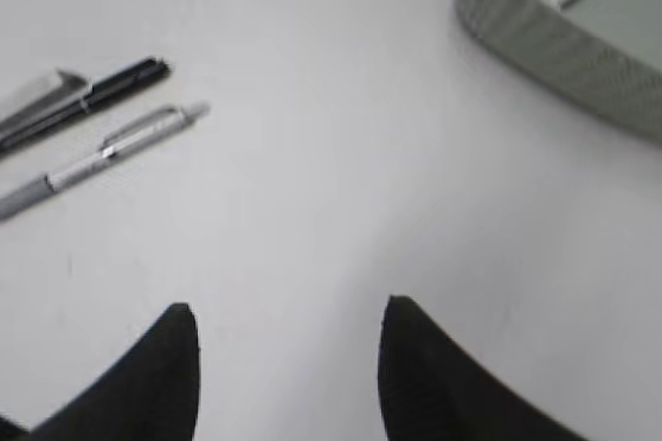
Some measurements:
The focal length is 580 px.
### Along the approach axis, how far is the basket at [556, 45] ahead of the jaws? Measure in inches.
6.1 inches

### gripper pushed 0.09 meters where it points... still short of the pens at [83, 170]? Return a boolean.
true

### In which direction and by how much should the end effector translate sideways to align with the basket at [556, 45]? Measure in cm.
11.5 centimeters to the right

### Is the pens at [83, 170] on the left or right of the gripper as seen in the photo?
left

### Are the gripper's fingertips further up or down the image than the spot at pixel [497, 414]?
up

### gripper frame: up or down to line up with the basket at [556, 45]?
up

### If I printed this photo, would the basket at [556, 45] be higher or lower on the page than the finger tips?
higher

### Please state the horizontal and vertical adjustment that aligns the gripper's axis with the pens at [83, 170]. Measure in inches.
4.3 inches to the left / 1.2 inches down

